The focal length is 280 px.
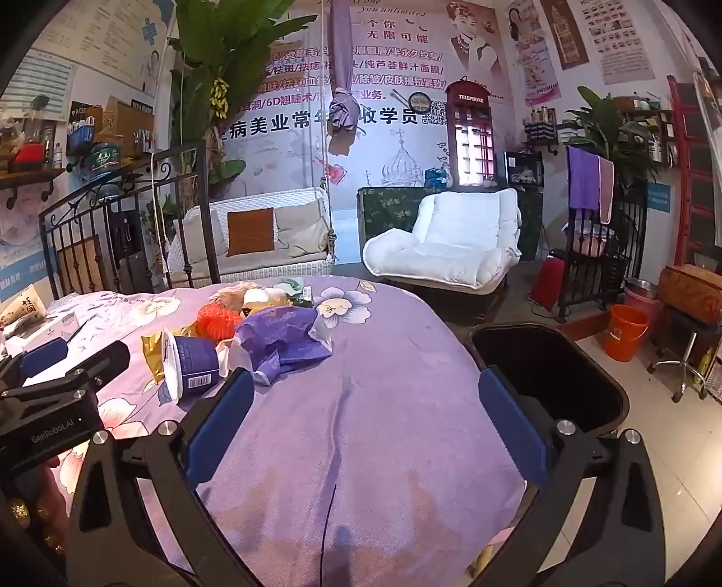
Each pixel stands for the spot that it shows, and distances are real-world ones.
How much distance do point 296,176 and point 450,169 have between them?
1.55 m

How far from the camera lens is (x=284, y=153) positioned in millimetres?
2358

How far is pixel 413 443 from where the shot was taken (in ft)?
0.67

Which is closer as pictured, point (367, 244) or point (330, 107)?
point (367, 244)

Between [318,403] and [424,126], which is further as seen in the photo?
[424,126]

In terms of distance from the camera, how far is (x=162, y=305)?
0.53 m

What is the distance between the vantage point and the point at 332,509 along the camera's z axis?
0.15 metres

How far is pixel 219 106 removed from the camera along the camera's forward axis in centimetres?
161.5

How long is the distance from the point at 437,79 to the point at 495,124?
2.686ft

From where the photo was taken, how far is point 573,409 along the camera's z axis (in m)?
0.34

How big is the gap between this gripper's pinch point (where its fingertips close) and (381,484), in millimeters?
109

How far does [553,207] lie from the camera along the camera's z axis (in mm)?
2276

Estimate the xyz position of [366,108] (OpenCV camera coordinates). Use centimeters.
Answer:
(0.1, -181.7, 230.4)

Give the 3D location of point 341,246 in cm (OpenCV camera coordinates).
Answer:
(-24.0, -45.3, 267.1)

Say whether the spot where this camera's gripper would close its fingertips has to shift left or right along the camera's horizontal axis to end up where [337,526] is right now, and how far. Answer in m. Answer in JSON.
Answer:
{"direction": "left", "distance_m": 0.020}

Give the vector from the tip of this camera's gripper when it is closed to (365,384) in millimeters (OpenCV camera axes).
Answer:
(-2, 61, 158)

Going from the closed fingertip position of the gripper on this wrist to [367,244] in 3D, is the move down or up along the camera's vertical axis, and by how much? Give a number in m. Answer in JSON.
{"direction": "up", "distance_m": 0.295}

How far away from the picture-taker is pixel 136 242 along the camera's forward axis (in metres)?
1.39

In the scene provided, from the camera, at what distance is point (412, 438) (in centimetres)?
20.8

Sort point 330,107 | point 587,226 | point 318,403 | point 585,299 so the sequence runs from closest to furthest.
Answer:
point 318,403 → point 587,226 → point 585,299 → point 330,107

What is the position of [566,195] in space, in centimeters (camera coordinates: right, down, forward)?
(192.8, -93.7, 205.0)

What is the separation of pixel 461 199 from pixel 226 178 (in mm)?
2126

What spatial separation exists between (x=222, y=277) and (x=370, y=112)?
2099mm

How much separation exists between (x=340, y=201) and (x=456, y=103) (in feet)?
5.29

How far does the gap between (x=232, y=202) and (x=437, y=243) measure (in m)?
1.51

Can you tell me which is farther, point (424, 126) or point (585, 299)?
point (424, 126)

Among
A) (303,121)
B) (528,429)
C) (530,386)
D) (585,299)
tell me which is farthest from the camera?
(303,121)
